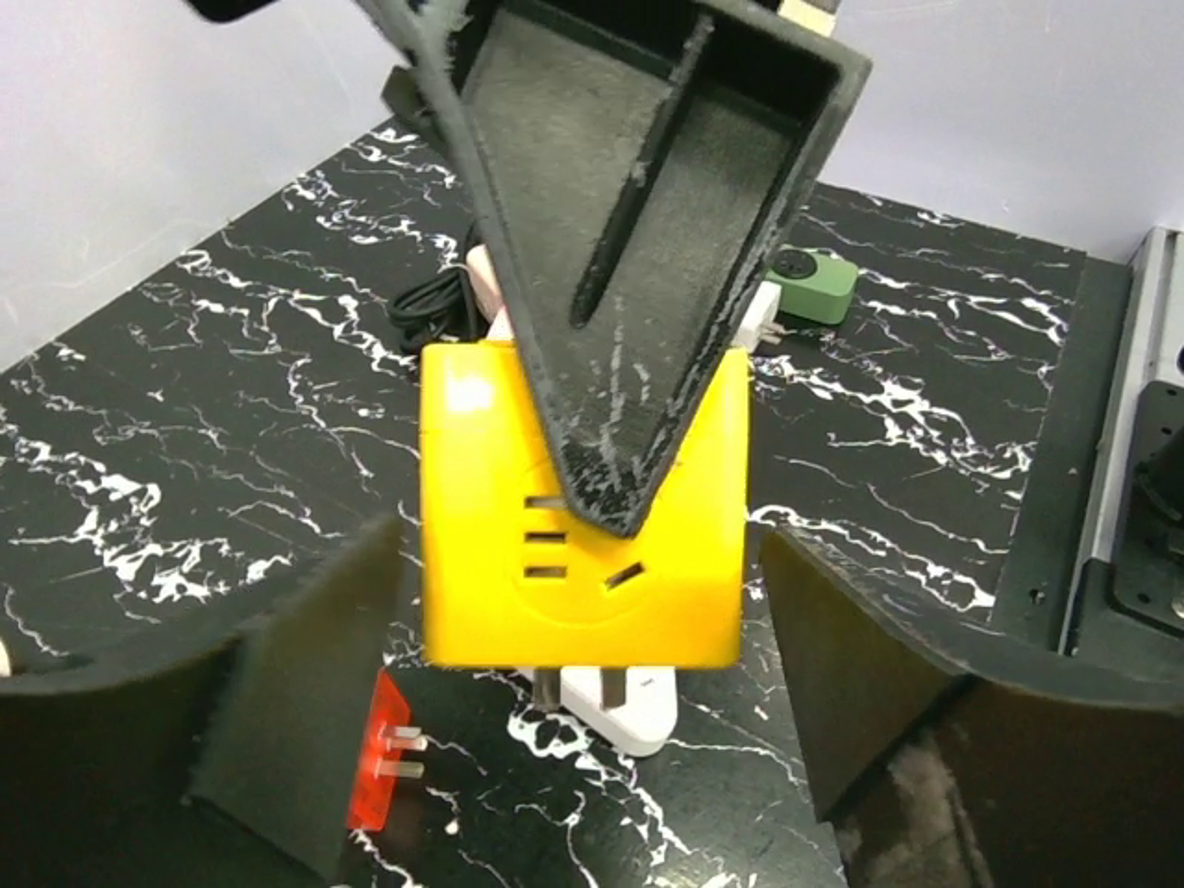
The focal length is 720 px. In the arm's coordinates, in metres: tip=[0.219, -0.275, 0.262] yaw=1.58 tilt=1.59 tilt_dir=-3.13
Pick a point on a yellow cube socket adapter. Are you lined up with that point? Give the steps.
Yellow cube socket adapter: pixel (531, 587)
Where the gripper would land if it went straight down: (585, 544)
Gap right in the picture ~ -0.008 m
Gap up in the picture ~ -0.018 m
Picture right, in the arm's axes = (cos(yaw), sin(yaw)) = (cos(1.58), sin(1.58)) = (-0.009, 1.000)
Picture up, in the arm's axes = (-sin(yaw), cos(yaw)) = (-1.000, -0.009)
Move = gap right * picture right + gap up * picture up = -0.008 * (-0.009, 1.000) + (-0.018) * (-1.000, -0.009) = (0.018, -0.008) m
New position = tip + move = (0.219, -0.275) + (0.018, -0.008) = (0.237, -0.283) m
Distance to move = sqrt(0.018**2 + (-0.008)**2) = 0.01970 m
Lined up (within 0.02 m)? 0.01970 < 0.02, so yes
